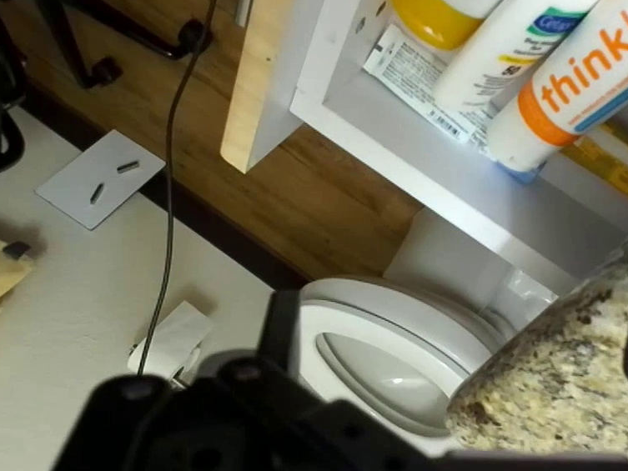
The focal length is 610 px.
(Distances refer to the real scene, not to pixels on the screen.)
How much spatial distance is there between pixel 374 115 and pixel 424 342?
689 millimetres

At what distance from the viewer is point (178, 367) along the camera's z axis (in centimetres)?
139.4

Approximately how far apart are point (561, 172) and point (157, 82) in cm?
144.4

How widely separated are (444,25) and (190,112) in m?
1.404

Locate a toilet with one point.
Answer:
[399, 360]

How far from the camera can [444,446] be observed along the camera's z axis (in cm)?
113.2

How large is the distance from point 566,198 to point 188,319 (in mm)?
1251

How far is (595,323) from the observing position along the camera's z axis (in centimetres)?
21.7

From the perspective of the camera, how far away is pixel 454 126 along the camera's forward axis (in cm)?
33.0

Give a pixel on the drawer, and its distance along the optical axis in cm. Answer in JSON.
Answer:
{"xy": [407, 172], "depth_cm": 32.4}

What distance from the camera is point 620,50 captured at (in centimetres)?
23.3

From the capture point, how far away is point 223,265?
170.2 centimetres

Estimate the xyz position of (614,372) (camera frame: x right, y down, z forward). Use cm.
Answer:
(11.3, 5.2, 22.3)

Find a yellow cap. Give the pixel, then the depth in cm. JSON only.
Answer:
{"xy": [435, 15], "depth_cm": 27.9}

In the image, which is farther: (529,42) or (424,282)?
(424,282)

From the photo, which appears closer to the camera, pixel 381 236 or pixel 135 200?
pixel 381 236

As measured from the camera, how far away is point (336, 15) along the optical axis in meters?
0.286

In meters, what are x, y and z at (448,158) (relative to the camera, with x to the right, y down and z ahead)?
(0.073, -0.041, 0.327)

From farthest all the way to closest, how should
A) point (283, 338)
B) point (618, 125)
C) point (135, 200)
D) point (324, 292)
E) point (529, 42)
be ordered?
1. point (135, 200)
2. point (324, 292)
3. point (618, 125)
4. point (529, 42)
5. point (283, 338)

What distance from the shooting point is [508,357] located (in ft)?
0.864
